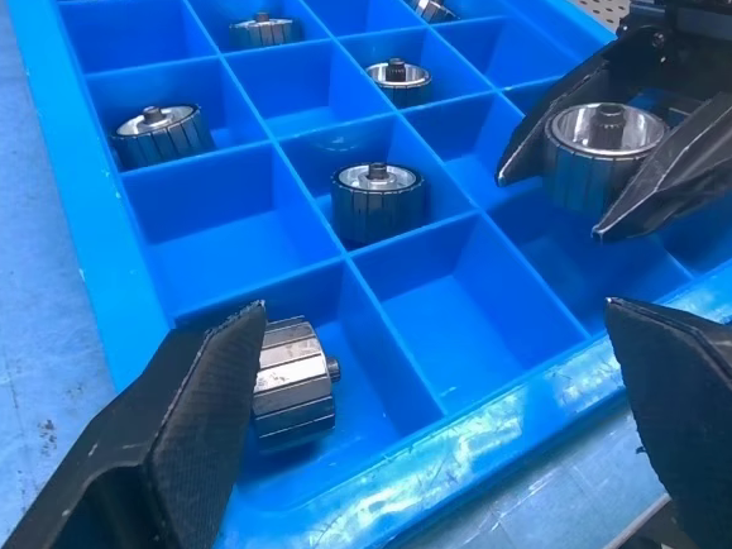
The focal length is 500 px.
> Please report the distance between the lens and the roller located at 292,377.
About 0.133m from the camera.
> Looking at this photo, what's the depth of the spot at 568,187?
It's roughly 0.155m from the lens.
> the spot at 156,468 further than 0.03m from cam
yes
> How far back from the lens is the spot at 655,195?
0.132m from the camera.
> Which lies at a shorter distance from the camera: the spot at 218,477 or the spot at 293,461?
That would be the spot at 218,477.
